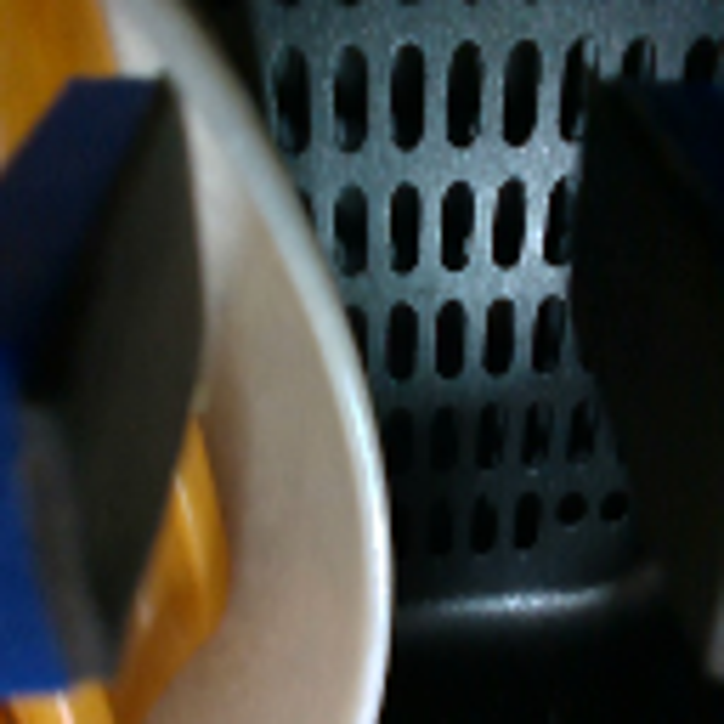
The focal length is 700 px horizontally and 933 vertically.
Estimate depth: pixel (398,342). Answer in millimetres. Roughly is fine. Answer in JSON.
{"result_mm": 218}
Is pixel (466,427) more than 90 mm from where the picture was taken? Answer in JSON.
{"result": true}
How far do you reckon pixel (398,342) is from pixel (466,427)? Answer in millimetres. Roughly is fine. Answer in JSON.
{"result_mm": 30}
